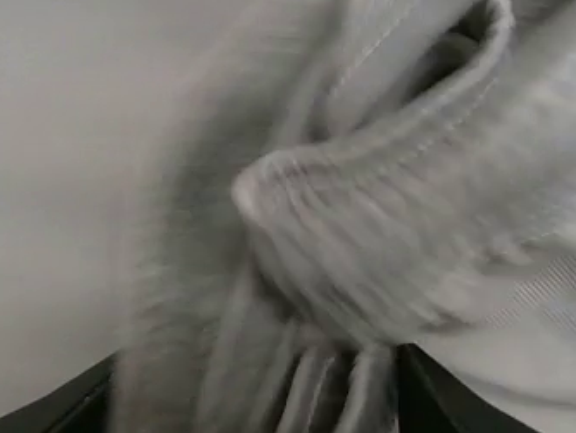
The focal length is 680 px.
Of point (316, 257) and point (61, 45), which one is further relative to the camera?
point (61, 45)

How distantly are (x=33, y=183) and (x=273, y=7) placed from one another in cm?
7.2

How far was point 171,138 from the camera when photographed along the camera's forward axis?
0.546 ft

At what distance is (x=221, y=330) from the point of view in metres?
0.152

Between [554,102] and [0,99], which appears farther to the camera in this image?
[0,99]

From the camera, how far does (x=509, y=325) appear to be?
16.1 cm

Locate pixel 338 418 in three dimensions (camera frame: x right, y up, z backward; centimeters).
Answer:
(1.2, -4.6, -14.9)

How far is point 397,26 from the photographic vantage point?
151 millimetres

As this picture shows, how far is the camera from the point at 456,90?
14.7 centimetres

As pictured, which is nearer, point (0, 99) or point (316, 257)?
point (316, 257)

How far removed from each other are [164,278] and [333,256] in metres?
0.041

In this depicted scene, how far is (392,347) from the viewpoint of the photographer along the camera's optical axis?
0.152 meters

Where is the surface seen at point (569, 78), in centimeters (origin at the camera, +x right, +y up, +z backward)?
(6.0, 2.9, -14.6)

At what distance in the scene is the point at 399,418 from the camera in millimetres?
145

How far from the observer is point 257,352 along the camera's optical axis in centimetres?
15.1

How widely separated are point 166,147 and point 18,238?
4.3 centimetres

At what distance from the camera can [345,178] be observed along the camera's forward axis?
0.145 metres

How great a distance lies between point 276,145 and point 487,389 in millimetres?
79

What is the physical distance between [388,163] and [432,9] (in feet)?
0.121

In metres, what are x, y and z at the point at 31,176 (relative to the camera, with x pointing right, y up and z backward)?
(-0.062, 0.009, -0.167)
